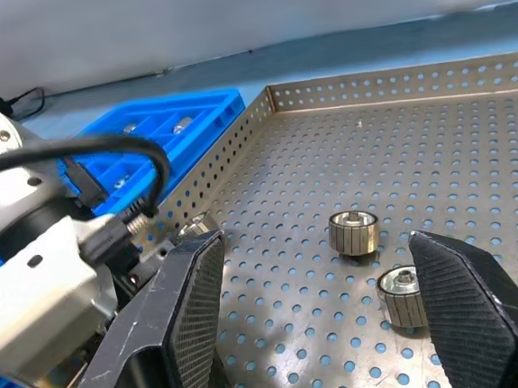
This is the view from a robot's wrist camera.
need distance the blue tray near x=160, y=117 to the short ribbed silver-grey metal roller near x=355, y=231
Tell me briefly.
Best guess: 37.0 centimeters.
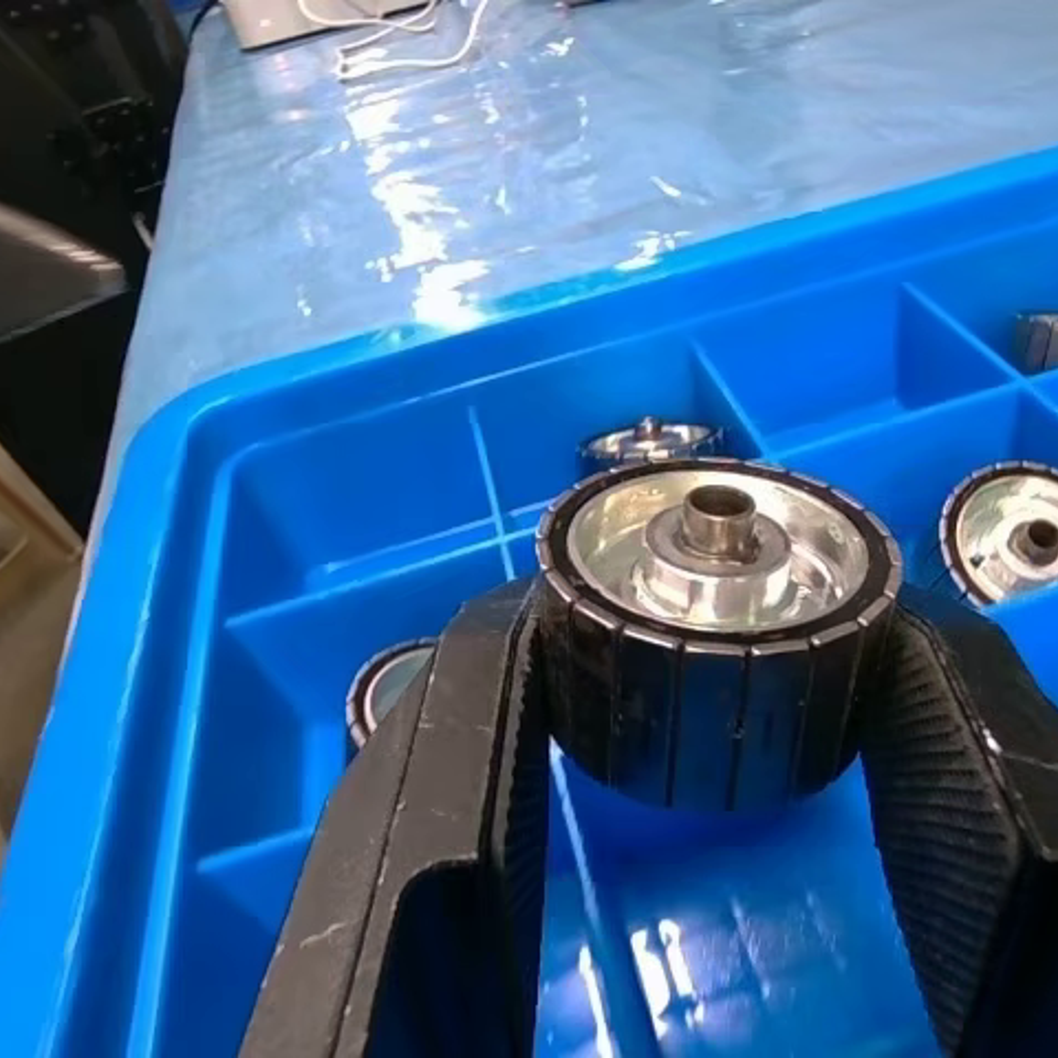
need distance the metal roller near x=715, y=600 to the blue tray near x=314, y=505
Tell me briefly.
Best guess: 14.4 centimeters.
